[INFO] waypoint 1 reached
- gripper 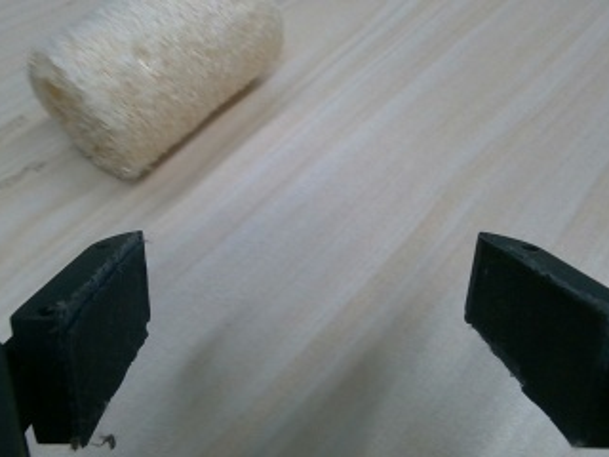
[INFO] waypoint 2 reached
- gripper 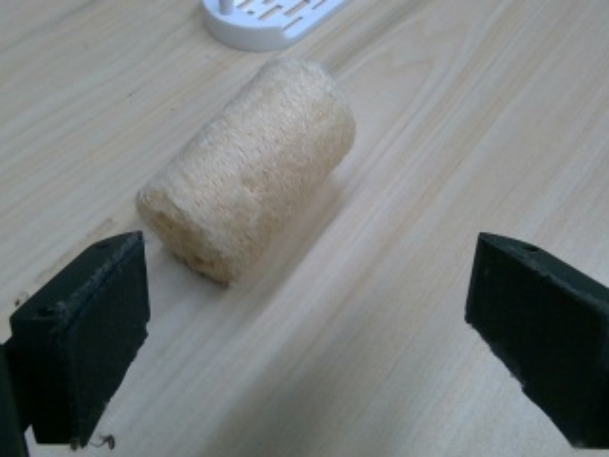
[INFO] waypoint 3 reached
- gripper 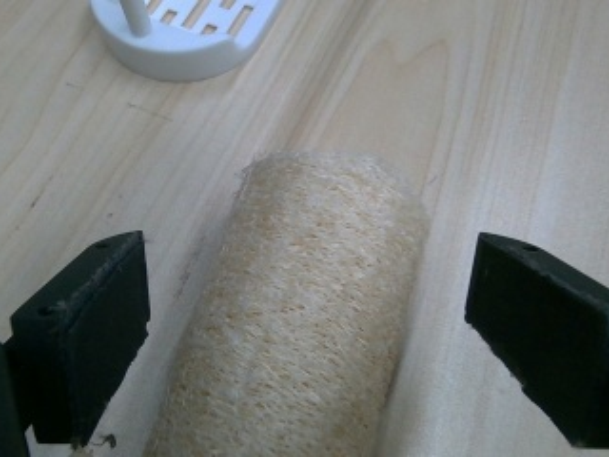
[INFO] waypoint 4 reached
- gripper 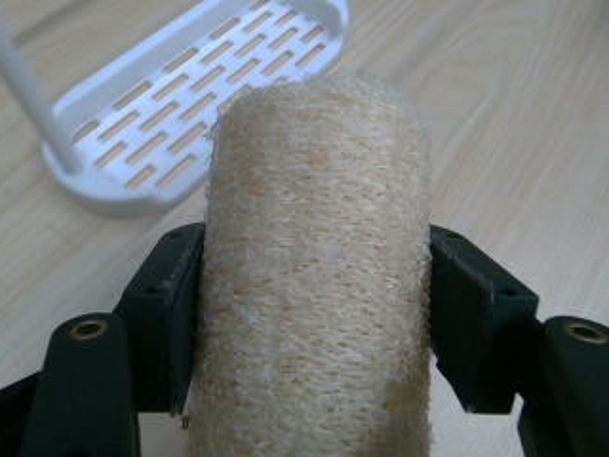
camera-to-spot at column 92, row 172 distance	15 centimeters
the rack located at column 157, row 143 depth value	18 centimeters
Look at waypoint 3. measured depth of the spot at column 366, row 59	16 centimeters
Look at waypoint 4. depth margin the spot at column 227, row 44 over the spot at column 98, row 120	3 centimeters
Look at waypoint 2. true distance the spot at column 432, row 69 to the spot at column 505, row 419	18 centimeters
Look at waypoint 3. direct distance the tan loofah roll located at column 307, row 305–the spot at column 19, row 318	5 centimeters
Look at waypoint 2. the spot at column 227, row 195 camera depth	13 centimeters
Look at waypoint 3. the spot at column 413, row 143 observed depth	15 centimeters
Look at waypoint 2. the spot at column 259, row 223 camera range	14 centimeters
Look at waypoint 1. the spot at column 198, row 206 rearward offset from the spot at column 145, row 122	2 centimeters
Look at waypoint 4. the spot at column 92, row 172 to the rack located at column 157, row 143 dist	3 centimeters
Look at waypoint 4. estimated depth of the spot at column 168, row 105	19 centimeters
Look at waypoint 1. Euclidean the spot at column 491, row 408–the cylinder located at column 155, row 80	14 centimeters
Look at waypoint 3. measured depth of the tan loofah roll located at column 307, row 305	8 centimeters
